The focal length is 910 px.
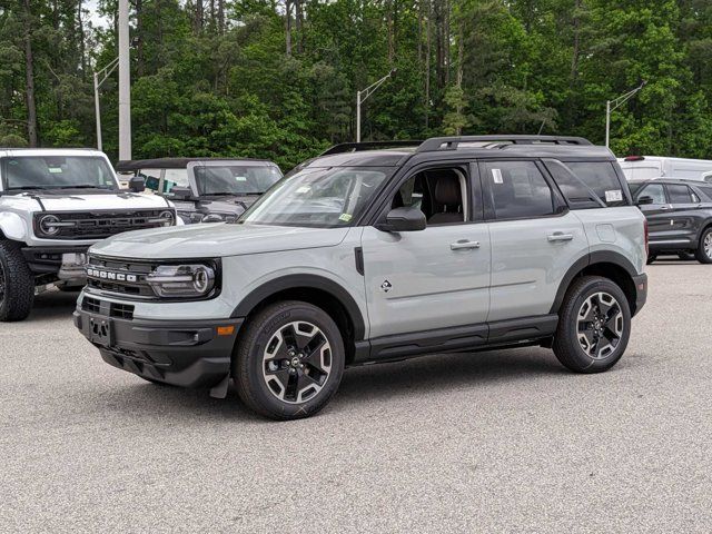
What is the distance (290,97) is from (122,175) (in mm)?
42457

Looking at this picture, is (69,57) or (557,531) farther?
(69,57)

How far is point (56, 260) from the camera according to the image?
34.1 feet

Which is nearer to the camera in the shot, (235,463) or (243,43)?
(235,463)

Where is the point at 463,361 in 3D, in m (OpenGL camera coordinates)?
(0.96, -0.84, -8.08)

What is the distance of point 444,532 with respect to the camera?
399 cm

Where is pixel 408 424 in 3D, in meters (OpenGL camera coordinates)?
(0.34, -1.01, -5.83)

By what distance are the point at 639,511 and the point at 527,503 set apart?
0.51m

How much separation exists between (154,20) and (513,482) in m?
57.7

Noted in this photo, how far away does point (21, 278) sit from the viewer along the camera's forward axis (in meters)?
10.4

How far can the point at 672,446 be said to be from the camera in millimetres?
5297

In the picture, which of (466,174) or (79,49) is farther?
(79,49)

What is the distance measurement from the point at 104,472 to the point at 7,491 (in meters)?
0.50

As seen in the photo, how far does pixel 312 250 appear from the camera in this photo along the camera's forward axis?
5945 millimetres

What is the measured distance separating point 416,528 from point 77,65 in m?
62.3

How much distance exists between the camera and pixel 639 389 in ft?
22.3

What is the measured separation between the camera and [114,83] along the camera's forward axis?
2186 inches

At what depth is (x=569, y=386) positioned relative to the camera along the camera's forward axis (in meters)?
6.93

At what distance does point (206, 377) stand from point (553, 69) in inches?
2786

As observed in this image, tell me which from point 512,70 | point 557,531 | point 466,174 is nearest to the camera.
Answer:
point 557,531

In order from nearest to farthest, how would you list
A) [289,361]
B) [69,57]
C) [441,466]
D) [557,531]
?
1. [557,531]
2. [441,466]
3. [289,361]
4. [69,57]

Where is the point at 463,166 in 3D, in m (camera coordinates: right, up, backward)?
(0.81, 0.76, -6.83)

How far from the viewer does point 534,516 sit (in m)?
4.18
